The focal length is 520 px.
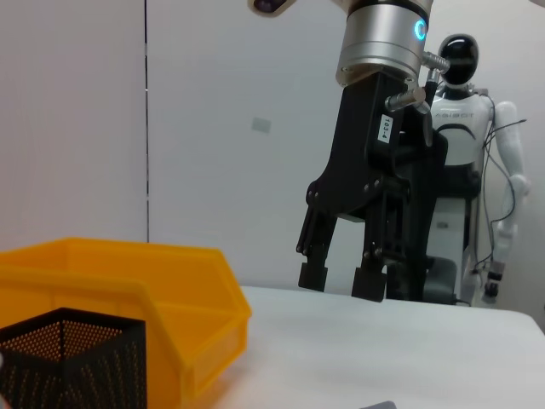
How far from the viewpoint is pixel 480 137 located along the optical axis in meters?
2.171

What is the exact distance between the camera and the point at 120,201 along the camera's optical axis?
0.804m

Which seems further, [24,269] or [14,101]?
[14,101]

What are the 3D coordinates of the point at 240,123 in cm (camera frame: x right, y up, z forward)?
(-4.2, 13.3, 82.6)

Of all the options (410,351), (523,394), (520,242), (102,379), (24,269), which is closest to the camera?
(102,379)

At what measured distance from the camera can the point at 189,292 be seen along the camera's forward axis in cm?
51.6

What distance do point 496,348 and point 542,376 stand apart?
2.90 inches

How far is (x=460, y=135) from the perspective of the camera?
217.1 cm

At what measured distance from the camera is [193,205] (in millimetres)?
860

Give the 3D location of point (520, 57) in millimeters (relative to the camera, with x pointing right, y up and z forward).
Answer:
(1144, 673, 2363)

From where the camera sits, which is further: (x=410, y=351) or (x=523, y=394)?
(x=410, y=351)

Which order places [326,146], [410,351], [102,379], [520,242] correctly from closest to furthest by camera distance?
[102,379], [410,351], [326,146], [520,242]

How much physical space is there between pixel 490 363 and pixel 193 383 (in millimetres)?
329

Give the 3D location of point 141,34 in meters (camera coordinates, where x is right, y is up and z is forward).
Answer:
(-0.200, 0.276, 0.837)

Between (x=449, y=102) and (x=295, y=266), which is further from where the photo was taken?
(x=449, y=102)

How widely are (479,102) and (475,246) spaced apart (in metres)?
0.667

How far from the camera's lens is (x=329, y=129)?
0.795 m

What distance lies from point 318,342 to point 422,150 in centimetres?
106.2

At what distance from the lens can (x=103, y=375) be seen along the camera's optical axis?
29.3cm

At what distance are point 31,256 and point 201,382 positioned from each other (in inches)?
8.75

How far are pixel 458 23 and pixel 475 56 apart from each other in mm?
478

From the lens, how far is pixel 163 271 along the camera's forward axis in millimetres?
523

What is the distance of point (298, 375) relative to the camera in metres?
0.509
